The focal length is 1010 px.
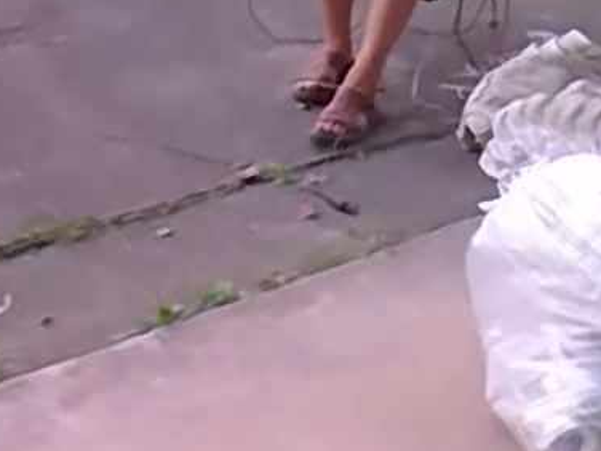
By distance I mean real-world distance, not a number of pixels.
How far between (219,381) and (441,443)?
32.4 centimetres

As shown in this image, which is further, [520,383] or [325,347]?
[325,347]

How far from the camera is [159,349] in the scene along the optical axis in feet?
4.925

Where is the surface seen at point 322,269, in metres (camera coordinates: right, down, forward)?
(0.038, 0.077, 1.775)

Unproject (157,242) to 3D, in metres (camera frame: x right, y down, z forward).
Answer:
(-0.267, 0.031, 1.898)

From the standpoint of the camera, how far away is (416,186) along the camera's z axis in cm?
216.7

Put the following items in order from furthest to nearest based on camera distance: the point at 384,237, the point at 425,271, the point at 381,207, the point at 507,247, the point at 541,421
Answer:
the point at 381,207
the point at 384,237
the point at 425,271
the point at 507,247
the point at 541,421

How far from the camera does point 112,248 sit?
1.845m

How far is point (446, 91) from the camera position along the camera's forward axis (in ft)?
9.069

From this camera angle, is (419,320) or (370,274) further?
(370,274)

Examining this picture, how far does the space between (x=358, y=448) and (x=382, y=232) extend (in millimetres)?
686

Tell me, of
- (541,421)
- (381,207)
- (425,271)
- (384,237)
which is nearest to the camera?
(541,421)

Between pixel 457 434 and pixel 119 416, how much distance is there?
44.9 cm

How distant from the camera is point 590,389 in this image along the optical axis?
3.853ft

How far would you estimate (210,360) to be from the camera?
1.473 m

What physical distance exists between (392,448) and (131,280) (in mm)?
637

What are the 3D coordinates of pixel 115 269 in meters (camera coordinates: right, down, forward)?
(-0.319, 0.076, 1.759)

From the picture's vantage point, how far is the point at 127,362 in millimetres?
1481

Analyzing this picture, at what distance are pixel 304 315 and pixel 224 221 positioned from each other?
45.4 cm

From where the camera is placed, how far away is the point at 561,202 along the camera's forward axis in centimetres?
134.0

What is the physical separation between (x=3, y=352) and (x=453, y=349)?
2.315 ft

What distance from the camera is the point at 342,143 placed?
2362 mm

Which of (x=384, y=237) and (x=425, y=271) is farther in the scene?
(x=384, y=237)
